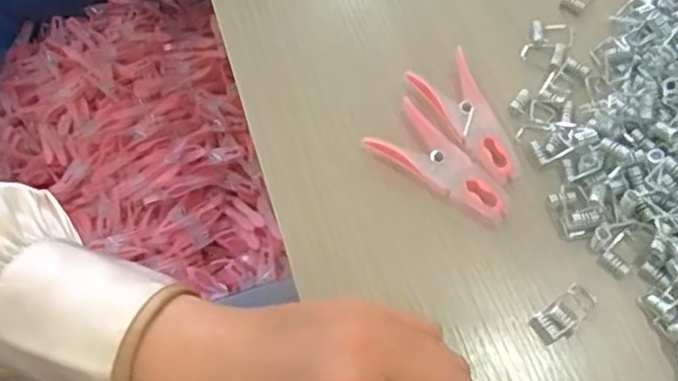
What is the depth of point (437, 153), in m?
0.341
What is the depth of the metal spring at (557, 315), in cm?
31.5
